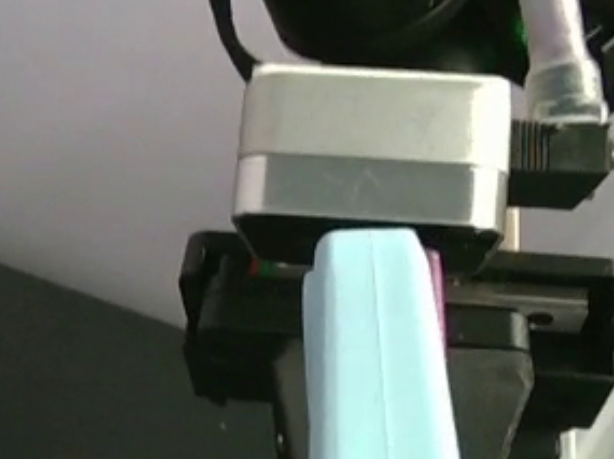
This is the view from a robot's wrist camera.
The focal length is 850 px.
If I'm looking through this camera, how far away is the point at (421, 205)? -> 124 mm.
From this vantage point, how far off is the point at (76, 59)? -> 753 mm.
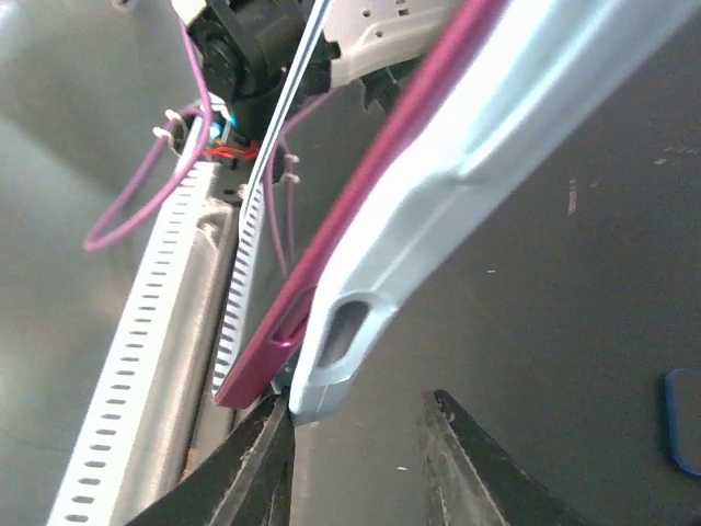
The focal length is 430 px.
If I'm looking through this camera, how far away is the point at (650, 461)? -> 285 mm.
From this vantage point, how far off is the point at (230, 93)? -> 347 mm.
